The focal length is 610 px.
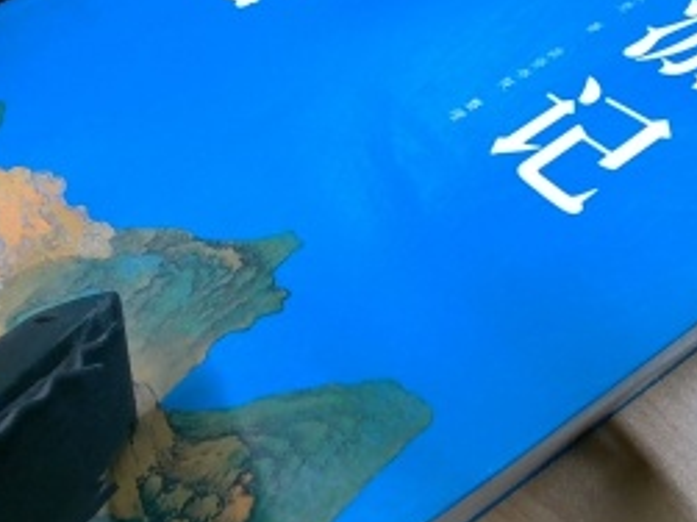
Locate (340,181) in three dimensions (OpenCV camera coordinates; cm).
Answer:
(-0.1, -1.4, 11.0)

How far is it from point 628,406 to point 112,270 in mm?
97

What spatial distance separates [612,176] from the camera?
0.10 meters

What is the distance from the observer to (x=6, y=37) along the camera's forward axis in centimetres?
15.8

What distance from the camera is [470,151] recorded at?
10.7 centimetres

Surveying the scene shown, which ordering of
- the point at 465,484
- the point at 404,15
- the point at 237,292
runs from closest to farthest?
the point at 465,484
the point at 237,292
the point at 404,15

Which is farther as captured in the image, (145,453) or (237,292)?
(237,292)

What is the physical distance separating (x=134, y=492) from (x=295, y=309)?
1.37 inches

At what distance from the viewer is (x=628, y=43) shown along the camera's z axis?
113 millimetres

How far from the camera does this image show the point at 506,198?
3.92 inches

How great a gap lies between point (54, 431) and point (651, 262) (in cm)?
8.0

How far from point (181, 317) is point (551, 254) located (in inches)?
2.33

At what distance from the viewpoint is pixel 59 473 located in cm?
6.6

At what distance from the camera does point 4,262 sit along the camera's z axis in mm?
104

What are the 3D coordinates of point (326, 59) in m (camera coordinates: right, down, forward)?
(-0.004, -0.040, 0.119)

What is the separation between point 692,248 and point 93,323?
82mm

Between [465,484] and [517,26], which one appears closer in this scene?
[465,484]

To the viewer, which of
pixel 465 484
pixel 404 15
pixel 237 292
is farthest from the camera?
pixel 404 15

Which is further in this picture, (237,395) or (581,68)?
(581,68)

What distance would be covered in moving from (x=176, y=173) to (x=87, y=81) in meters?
0.05

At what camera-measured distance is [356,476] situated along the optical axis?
0.08 meters

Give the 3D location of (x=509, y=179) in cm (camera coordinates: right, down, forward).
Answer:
(2.7, -1.4, 10.2)

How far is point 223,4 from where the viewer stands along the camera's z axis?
145 mm
